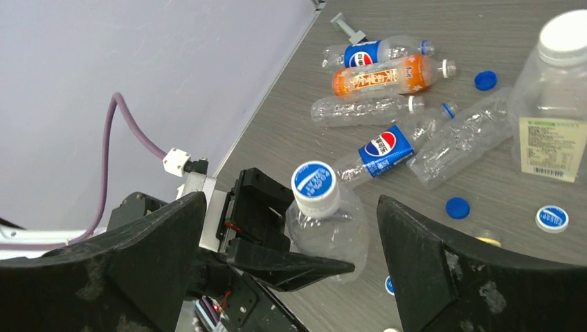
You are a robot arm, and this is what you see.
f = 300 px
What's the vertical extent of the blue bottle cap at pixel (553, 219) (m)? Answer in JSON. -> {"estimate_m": 0.015}
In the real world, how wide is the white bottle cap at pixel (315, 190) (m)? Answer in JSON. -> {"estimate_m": 0.028}
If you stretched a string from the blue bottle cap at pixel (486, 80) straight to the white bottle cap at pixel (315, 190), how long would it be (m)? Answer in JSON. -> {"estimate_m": 0.441}
